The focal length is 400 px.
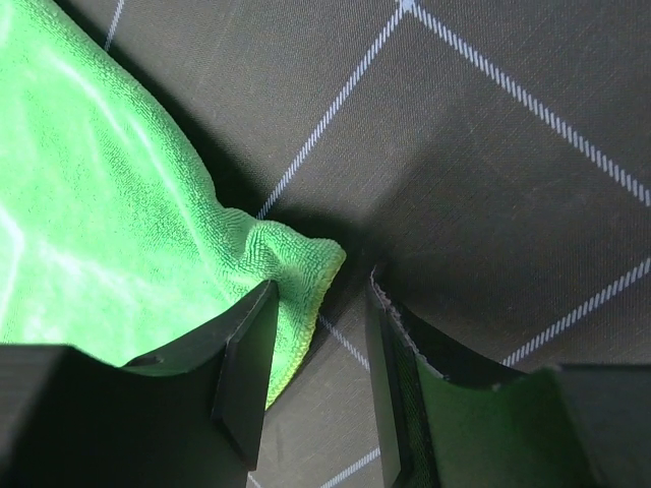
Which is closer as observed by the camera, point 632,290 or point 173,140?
point 632,290

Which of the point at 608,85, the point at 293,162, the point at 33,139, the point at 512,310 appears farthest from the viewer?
the point at 33,139

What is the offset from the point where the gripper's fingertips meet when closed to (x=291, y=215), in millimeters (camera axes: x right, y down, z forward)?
(-11, -29, 10)

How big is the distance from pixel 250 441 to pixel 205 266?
0.247 ft

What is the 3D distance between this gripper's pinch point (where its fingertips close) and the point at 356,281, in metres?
0.015

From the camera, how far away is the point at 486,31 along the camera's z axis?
4.50 inches

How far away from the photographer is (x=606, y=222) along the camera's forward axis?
0.113 meters

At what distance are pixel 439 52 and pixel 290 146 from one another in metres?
0.061

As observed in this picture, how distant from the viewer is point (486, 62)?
11.6 centimetres

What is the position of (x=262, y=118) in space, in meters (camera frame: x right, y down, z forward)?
(-0.025, -0.048, 0.154)

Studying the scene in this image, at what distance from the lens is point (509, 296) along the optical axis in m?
0.130

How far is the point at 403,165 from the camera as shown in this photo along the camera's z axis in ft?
0.442

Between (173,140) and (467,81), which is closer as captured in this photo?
(467,81)

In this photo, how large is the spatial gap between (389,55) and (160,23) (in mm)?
101

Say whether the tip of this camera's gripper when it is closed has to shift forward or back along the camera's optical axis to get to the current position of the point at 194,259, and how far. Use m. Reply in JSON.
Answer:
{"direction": "forward", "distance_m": 0.020}

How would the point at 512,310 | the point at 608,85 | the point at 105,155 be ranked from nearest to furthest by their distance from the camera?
the point at 608,85
the point at 512,310
the point at 105,155

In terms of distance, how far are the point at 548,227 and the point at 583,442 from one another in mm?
103

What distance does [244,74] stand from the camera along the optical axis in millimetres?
153

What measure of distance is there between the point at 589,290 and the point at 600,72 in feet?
0.203

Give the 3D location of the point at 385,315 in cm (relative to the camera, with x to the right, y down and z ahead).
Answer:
(1.6, 2.0, 11.0)

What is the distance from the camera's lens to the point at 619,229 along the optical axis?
112 mm

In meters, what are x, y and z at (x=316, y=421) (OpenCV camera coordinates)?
(-0.005, 0.081, 0.181)

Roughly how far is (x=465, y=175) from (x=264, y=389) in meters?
0.092

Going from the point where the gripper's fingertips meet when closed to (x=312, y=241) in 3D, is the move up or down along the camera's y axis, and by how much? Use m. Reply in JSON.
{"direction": "up", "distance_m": 0.019}

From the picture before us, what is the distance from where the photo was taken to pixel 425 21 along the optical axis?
12.1cm

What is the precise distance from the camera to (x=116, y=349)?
0.721 ft

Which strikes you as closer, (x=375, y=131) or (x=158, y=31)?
(x=375, y=131)
